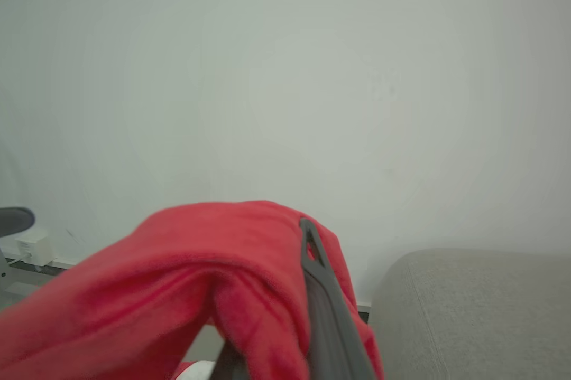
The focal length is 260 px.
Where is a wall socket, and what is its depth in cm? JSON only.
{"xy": [36, 245], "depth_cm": 76.0}
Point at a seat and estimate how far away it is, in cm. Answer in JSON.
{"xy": [490, 311], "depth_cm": 30.6}
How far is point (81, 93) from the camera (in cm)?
58.4
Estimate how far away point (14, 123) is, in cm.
64.8
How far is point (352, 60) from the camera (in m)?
0.47
